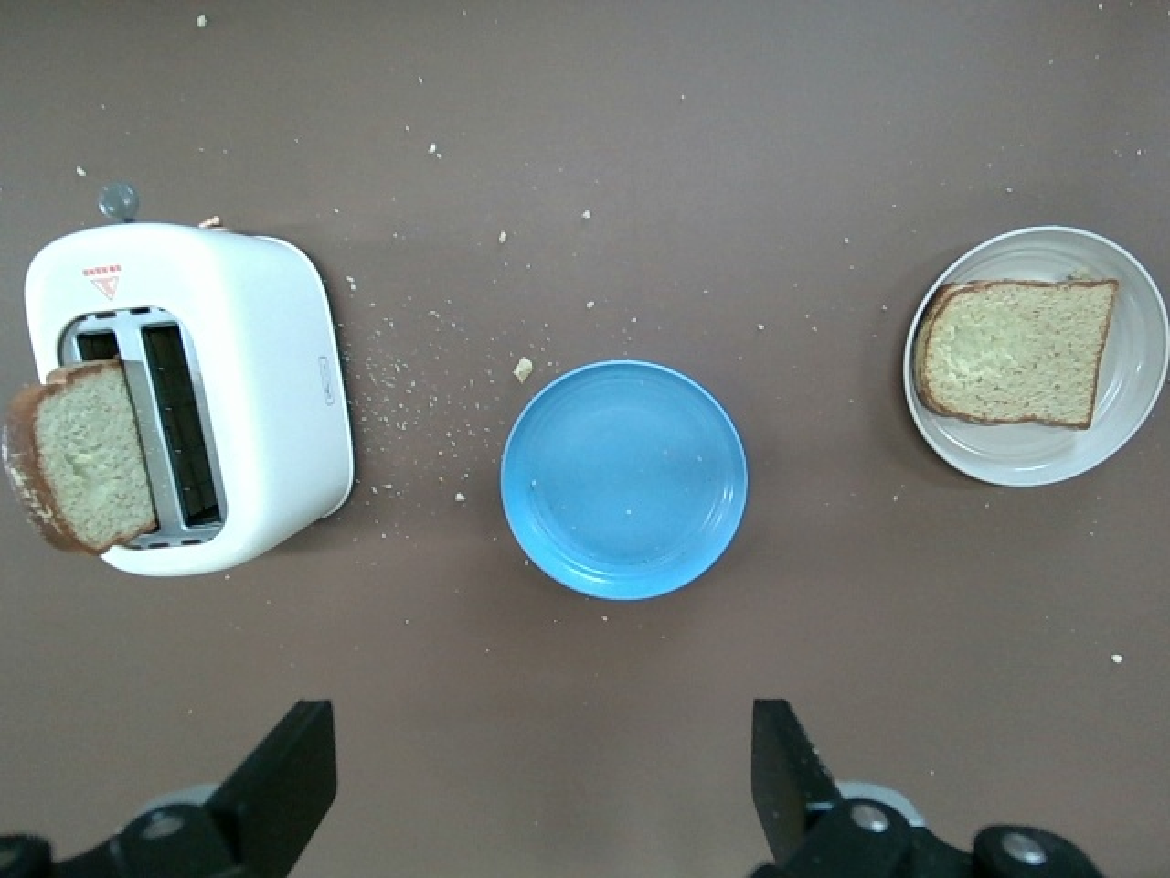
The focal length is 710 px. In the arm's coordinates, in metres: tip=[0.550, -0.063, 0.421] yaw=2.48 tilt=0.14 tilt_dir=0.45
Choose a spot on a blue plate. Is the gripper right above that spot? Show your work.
Blue plate: pixel (624, 471)
Going straight down, the gripper lands at: (611, 412)
Offset right in the image ≈ 0.011 m
Offset up in the image ≈ -0.050 m
Image right, in the arm's axes = (cos(yaw), sin(yaw)) = (cos(2.48), sin(2.48)) = (-0.789, 0.614)
Image up, in the arm's axes = (-sin(yaw), cos(yaw)) = (-0.614, -0.789)
Move = offset right × image right + offset up × image up = 0.011 × (-0.789, 0.614) + (-0.050) × (-0.614, -0.789) = (0.022, 0.046) m
Goal = tip + move = (0.550, -0.063) + (0.022, 0.046) = (0.572, -0.017) m
Length of the move = √(0.022² + 0.046²) = 0.051 m
Lined up (within 0.02 m)? 0.051 ≥ 0.02, so no
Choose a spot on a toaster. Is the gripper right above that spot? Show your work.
Toaster: pixel (212, 315)
Going straight down, the gripper lands at: (611, 412)
Offset right in the image ≈ -0.234 m
Offset up in the image ≈ 0.085 m
Image right, in the arm's axes = (cos(yaw), sin(yaw)) = (cos(2.48), sin(2.48)) = (-0.789, 0.614)
Image up, in the arm's axes = (-sin(yaw), cos(yaw)) = (-0.614, -0.789)
Move = offset right × image right + offset up × image up = -0.234 × (-0.789, 0.614) + 0.085 × (-0.614, -0.789) = (0.132, -0.211) m
Goal = tip + move = (0.550, -0.063) + (0.132, -0.211) = (0.682, -0.274) m
Length of the move = √(0.132² + (-0.211)²) = 0.249 m
Lined up (within 0.02 m)? 0.249 ≥ 0.02, so no
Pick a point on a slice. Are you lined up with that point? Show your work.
Slice: pixel (70, 447)
Going straight down, the gripper lands at: (611, 412)
Offset right in the image ≈ -0.294 m
Offset up in the image ≈ 0.016 m (as if seen from straight overhead; perspective puts the point's pixel below the landing spot)
Image right, in the arm's axes = (cos(yaw), sin(yaw)) = (cos(2.48), sin(2.48)) = (-0.789, 0.614)
Image up, in the arm's axes = (-sin(yaw), cos(yaw)) = (-0.614, -0.789)
Move = offset right × image right + offset up × image up = -0.294 × (-0.789, 0.614) + 0.016 × (-0.614, -0.789) = (0.222, -0.193) m
Goal = tip + move = (0.550, -0.063) + (0.222, -0.193) = (0.772, -0.256) m
Length of the move = √(0.222² + (-0.193)²) = 0.294 m
Lined up (within 0.02 m)? 0.294 ≥ 0.02, so no
